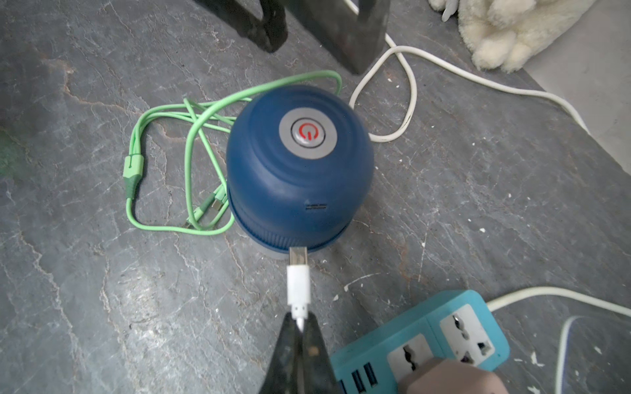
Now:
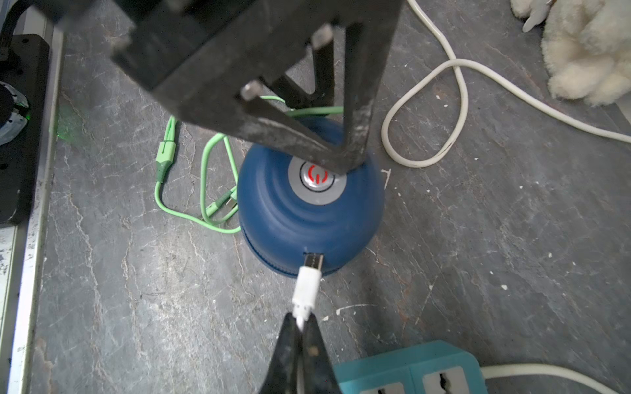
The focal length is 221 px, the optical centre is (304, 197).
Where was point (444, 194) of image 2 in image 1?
[415, 161]
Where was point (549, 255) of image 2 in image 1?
[509, 195]
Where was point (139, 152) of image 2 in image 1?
[102, 172]
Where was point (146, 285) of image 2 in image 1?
[134, 312]
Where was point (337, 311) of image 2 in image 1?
[345, 288]
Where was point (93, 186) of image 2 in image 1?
[49, 218]
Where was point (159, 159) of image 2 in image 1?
[126, 174]
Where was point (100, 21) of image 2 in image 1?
[31, 45]
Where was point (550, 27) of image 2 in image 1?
[462, 15]
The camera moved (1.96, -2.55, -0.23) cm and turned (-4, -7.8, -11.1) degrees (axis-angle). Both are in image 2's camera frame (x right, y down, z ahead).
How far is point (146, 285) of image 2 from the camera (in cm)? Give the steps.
Same point in image 1: (134, 312)
Lens distortion: small, but non-square pixels can throw off triangulation
Estimated depth ≈ 18.8 cm
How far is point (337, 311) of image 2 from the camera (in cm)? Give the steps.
Same point in image 1: (345, 288)
Lens distortion: small, but non-square pixels can throw off triangulation
Estimated depth ≈ 19.6 cm
